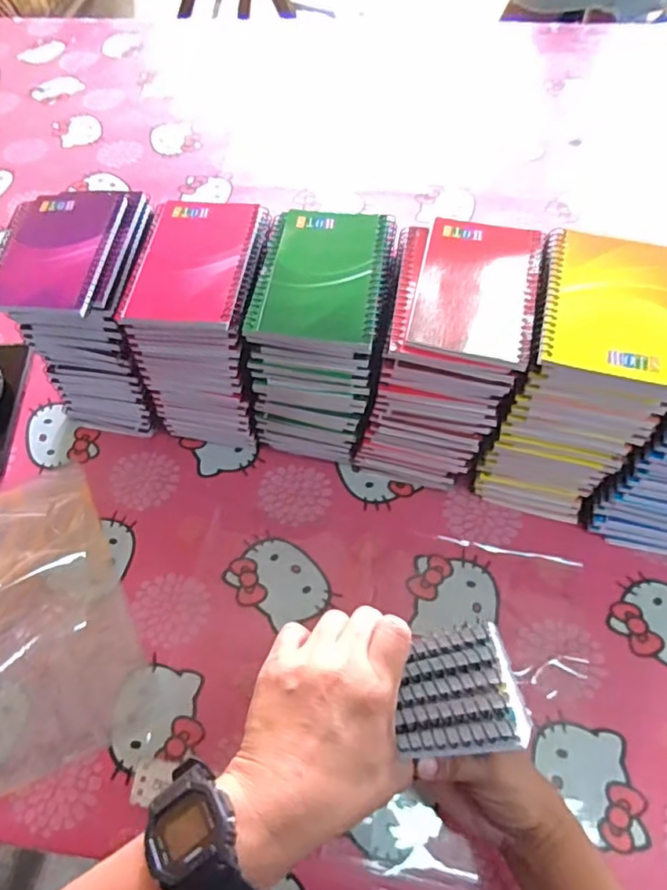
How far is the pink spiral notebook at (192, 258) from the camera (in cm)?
45.0
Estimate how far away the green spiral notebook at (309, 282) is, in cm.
43.7
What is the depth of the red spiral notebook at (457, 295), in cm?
42.2
